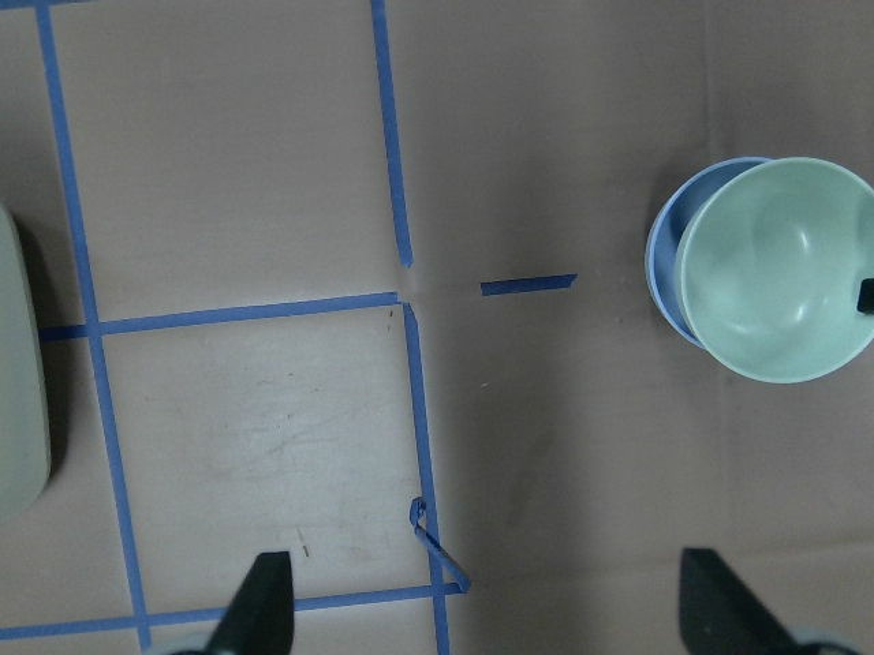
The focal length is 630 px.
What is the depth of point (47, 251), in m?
0.47
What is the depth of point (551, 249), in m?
0.48
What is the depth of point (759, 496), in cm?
51.0
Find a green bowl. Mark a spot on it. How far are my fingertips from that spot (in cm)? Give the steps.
Where the fingertips would meet: pixel (489, 556), depth ≈ 16.0 cm
Green bowl: pixel (774, 255), depth ≈ 46.9 cm
Ahead = object depth − fingertip depth = 46.9 − 16.0 = 30.9 cm
Right of the fingertips ≈ 23.5 cm
Down from the fingertips ≈ -11.1 cm
Distance = √(ahead² + right² + down²) = √(30.9² + 23.5² + (-11.1)²) = 40.4 cm
